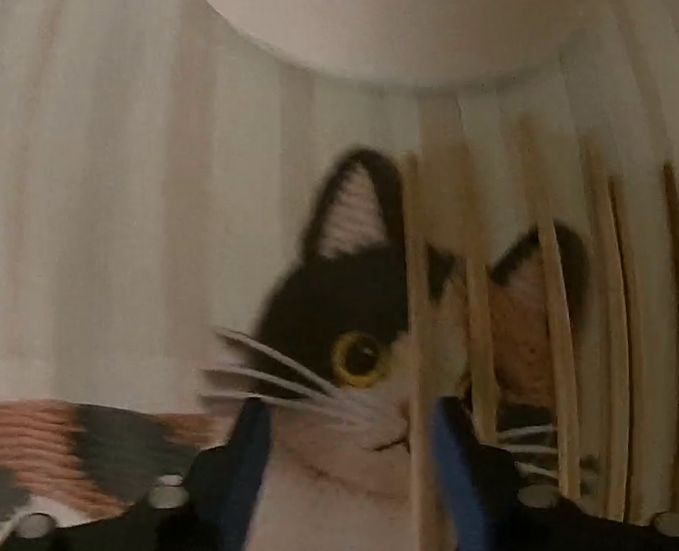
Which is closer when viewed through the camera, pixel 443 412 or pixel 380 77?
pixel 443 412

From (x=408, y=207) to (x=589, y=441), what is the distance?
3.87 inches

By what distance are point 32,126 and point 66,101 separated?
1.5 cm

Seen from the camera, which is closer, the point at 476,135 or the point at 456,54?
the point at 456,54

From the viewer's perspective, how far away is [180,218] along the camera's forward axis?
0.132 meters

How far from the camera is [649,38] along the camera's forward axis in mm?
148

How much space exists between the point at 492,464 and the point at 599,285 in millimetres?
83

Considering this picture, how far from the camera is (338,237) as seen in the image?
0.133 m

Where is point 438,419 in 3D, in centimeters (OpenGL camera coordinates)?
(2.5, -3.6, -11.1)

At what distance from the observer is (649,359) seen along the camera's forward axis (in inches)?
5.31

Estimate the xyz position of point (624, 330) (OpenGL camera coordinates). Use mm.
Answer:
(96, -18, -134)

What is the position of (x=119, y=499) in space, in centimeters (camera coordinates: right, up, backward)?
(-7.0, -7.0, -12.2)

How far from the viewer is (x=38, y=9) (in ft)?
0.447

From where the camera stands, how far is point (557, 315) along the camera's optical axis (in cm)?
13.3

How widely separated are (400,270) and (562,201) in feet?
0.197

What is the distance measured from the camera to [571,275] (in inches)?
5.36

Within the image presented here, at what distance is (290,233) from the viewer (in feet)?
0.436

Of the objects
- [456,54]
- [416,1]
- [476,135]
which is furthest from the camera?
[476,135]

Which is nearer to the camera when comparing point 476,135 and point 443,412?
point 443,412

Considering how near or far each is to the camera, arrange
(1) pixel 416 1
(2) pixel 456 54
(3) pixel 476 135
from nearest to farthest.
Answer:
(1) pixel 416 1, (2) pixel 456 54, (3) pixel 476 135

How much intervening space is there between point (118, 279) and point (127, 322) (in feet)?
0.043

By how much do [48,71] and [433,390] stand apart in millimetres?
172

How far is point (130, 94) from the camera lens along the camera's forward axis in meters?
0.135
